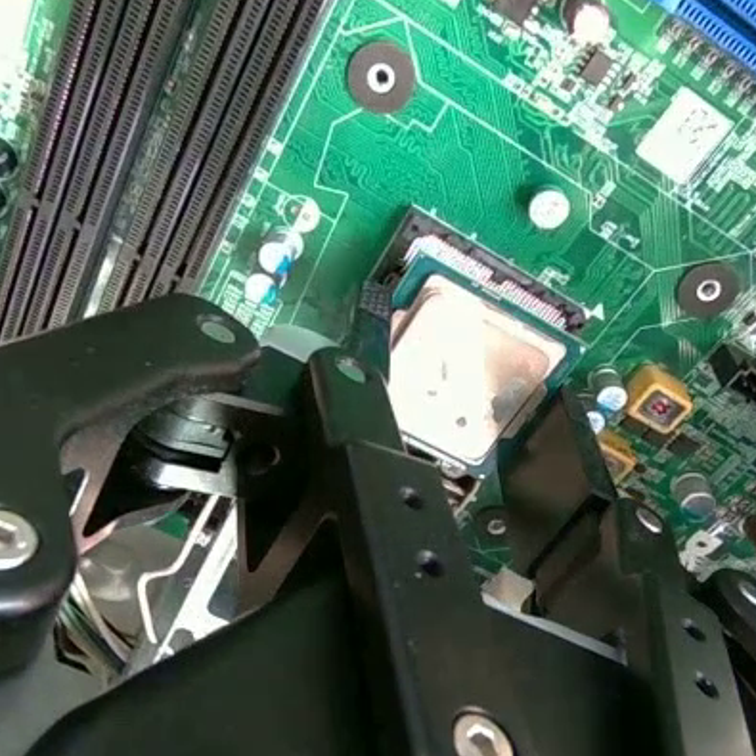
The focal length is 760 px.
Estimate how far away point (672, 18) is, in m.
0.12
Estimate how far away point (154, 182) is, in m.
0.14
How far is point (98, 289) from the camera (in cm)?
15.4
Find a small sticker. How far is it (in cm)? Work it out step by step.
Location: (691, 129)
Edges: (659, 119), (709, 155)
Apparent size = √((709 - 659)² + (155 - 119)²) = 62 px
Actual size ≈ 1.1 cm
Distance from the camera = focal length × actual size / apparent size = 760 × 1.1 / 62 = 13.5 cm
